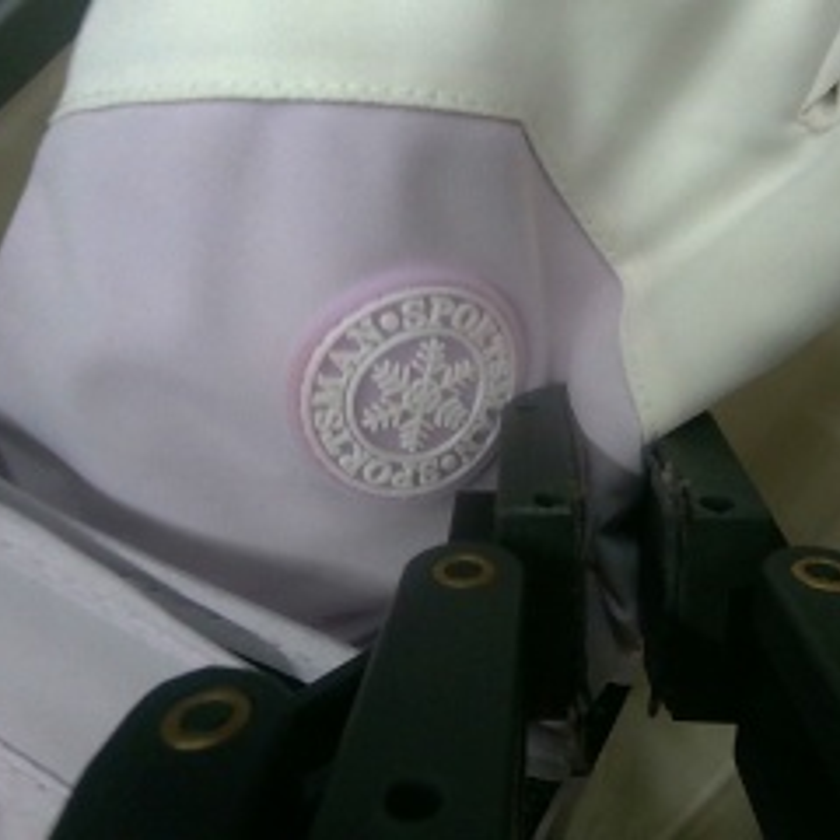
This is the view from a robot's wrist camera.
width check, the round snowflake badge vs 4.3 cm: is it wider No
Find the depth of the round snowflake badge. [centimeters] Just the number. 8.0
